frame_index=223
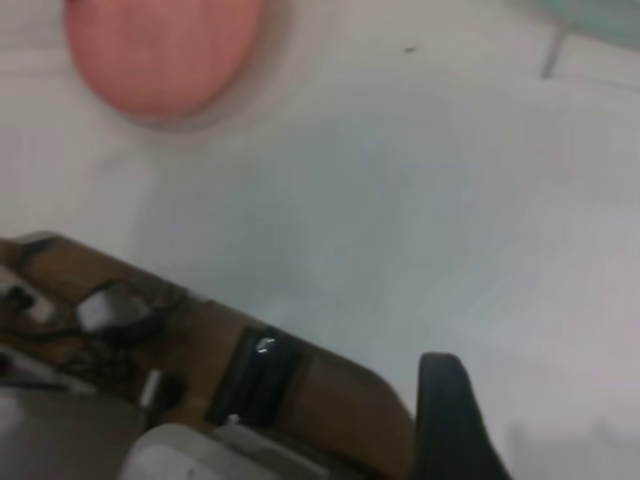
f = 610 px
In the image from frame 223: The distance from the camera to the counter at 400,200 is 45 cm.
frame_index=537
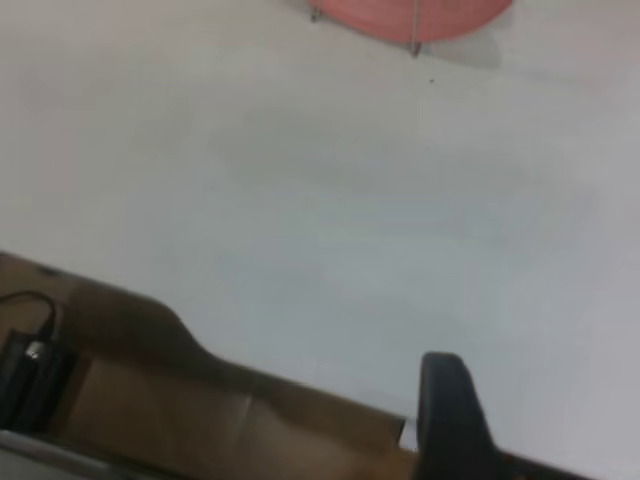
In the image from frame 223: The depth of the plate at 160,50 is 54 cm.
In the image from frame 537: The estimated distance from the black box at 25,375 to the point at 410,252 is 107 cm.
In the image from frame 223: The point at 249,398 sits 134 cm from the camera.
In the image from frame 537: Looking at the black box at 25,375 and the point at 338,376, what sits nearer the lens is the point at 338,376.
